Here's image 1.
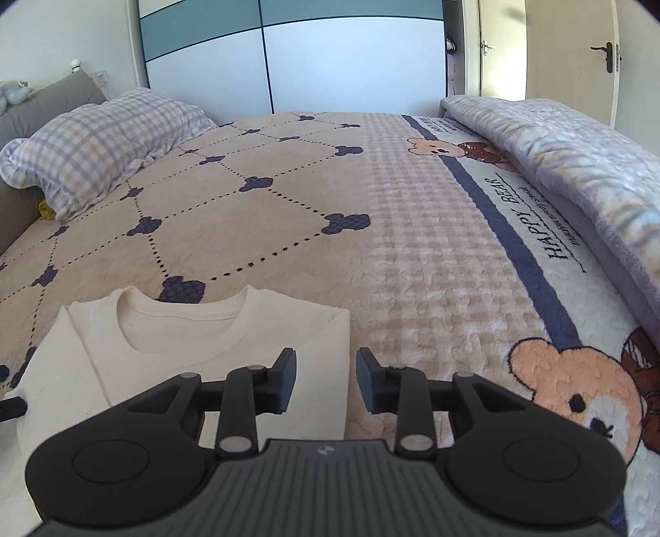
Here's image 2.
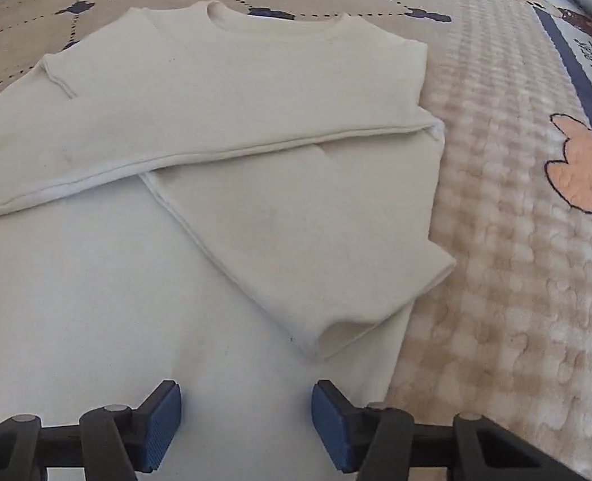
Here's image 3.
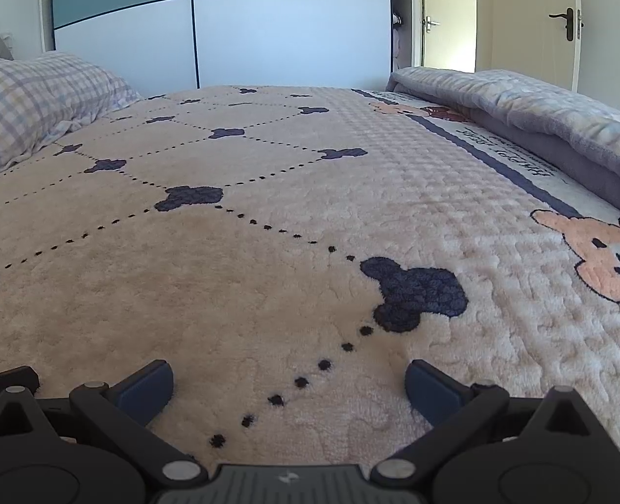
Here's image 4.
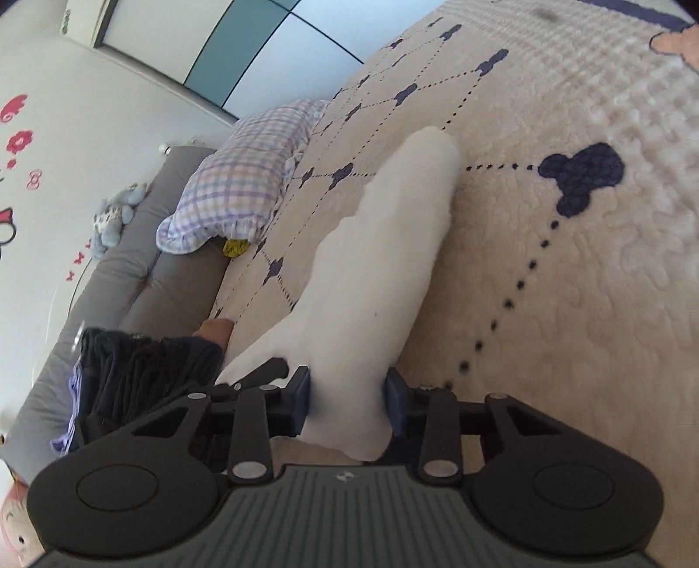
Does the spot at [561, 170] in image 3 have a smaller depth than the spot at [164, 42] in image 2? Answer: No.
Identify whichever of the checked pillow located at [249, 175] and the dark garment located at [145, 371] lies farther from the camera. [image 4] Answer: The checked pillow.
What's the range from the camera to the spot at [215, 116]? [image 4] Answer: 1.610 meters.
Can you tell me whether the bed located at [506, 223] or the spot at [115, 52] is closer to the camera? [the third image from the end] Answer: The bed located at [506, 223].
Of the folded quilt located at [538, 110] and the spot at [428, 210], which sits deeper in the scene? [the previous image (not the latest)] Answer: The folded quilt located at [538, 110].
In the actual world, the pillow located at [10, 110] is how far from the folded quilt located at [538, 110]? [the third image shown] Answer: 0.932 meters.
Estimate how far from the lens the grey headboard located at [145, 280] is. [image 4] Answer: 0.848 meters.
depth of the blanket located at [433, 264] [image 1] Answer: 0.283 meters.
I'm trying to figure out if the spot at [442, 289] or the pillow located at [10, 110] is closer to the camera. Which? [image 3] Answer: The spot at [442, 289].
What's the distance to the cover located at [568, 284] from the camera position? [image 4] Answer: 0.137 meters.
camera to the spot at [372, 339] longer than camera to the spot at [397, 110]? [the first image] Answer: No.
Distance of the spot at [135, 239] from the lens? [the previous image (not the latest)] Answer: 0.240 meters.
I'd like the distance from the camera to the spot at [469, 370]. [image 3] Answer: 0.142 meters.
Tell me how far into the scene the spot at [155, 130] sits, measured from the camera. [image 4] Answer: 1.301 meters.
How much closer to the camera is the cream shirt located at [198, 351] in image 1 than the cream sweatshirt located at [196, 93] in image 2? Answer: 0.055 meters.
